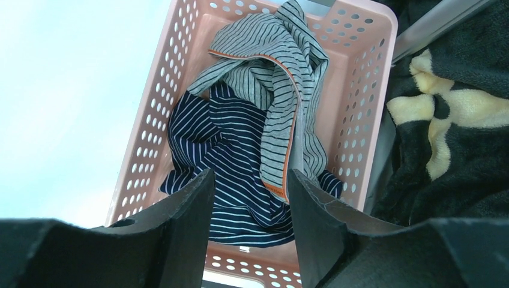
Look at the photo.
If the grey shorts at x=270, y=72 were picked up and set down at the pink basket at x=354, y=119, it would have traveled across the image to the right.
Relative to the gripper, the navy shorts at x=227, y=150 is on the left.
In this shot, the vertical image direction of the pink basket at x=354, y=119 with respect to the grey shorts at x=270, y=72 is down.
